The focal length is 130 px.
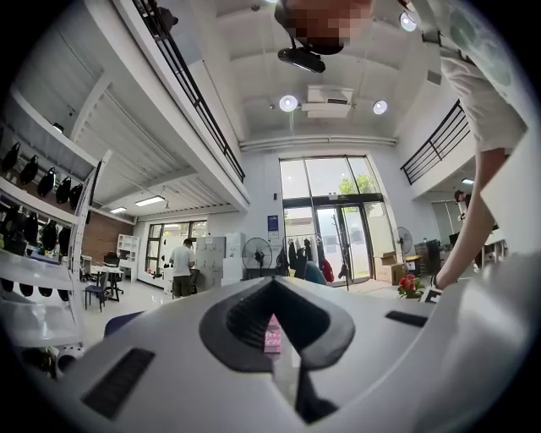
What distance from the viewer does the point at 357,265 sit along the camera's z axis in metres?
3.057

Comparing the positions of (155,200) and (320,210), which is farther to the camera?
(320,210)

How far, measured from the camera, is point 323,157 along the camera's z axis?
418.6cm

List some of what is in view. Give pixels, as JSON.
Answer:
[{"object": "person", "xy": [181, 267]}]

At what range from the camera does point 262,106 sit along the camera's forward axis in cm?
343.1

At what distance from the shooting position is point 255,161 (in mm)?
4156

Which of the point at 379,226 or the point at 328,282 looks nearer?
the point at 328,282

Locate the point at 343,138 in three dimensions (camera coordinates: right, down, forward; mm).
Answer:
(2488, -2630, 3585)

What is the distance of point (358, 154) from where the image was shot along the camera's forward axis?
393.0 cm

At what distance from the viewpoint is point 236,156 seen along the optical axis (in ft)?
11.955

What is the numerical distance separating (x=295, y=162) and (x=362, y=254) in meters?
3.657

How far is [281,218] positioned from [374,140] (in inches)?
174.56

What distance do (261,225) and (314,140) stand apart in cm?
328.3

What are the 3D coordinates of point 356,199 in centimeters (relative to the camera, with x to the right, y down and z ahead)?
(269.7, -51.6, 354.0)

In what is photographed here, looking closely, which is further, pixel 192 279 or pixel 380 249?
pixel 380 249

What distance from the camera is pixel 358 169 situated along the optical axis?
3.884 metres

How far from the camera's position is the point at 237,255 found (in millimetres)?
2955

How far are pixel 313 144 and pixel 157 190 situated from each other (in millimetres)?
4873
